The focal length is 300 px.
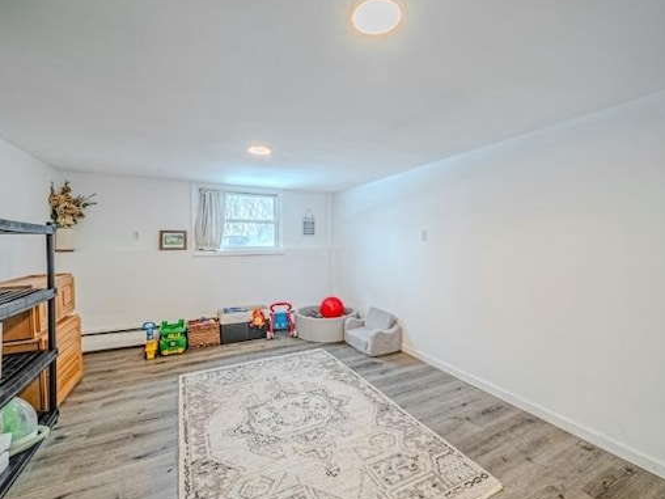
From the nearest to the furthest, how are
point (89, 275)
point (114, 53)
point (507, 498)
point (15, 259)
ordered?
point (114, 53)
point (507, 498)
point (15, 259)
point (89, 275)

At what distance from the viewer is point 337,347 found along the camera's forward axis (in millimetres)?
4004

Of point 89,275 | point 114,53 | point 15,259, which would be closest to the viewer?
point 114,53

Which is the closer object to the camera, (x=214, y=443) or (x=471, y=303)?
(x=214, y=443)

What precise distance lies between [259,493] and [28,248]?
3.10m

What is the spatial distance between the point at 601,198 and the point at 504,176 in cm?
72

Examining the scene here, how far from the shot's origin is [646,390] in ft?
6.38

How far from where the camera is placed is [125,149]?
2.78m

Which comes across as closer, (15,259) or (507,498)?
(507,498)

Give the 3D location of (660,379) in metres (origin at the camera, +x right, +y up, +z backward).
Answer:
(1.95, -0.77, -1.89)

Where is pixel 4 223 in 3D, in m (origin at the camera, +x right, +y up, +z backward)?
(-1.82, 0.15, -1.63)

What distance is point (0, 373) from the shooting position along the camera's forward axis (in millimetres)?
1752

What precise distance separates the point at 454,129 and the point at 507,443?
89.3 inches

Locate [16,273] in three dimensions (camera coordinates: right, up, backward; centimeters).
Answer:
(-283, -21, -265)

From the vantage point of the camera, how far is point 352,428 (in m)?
2.27

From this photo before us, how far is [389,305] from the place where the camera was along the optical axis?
4096 mm

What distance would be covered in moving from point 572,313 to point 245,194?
13.8ft

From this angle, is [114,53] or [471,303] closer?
[114,53]

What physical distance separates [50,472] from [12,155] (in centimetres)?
255

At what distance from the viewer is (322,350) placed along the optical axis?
153 inches

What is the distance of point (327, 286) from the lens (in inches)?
212

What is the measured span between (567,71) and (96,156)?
3871mm

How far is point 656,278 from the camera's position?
6.18 ft
